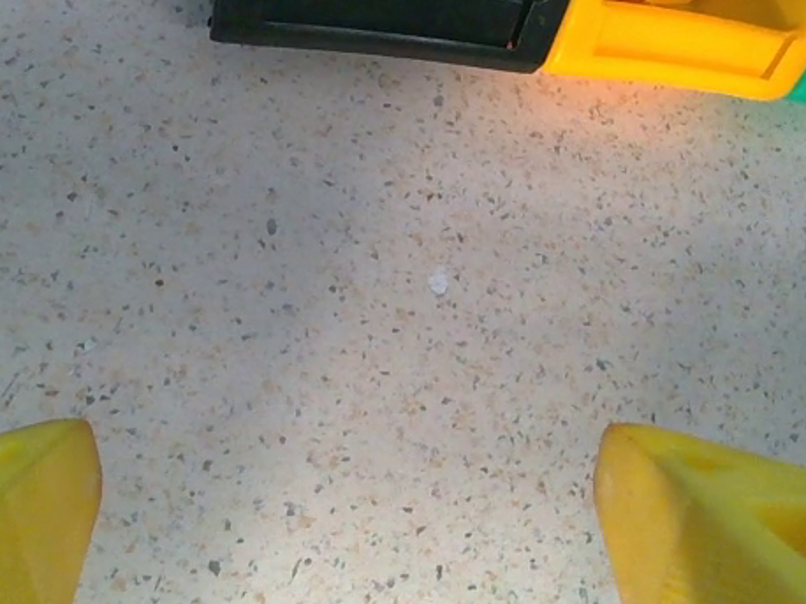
how far is the black bin near (x=372, y=7) in front of gripper along the direction its pointing
Report lengths in meters. No need to be exact. Answer in a sentence.
The remaining forward travel before the fingers are even with the black bin near (x=372, y=7) is 0.16 metres.
What movement along the gripper's own three axes takes its tips to the yellow bin near (x=671, y=51) (meters)? No need to be exact. Answer in a sentence.
Measured from the fingertips in the gripper frame, the yellow bin near (x=671, y=51) lies 0.12 metres to the right, 0.01 metres up and 0.20 metres forward.
For a straight-on approach to the black bin near (x=372, y=7), what lateral and vertical repositioning does the gripper need first (meters)? No need to be exact. Answer in a sentence.
Getting the TCP in line with the black bin near (x=372, y=7) takes 0.01 metres to the right and 0.03 metres up.
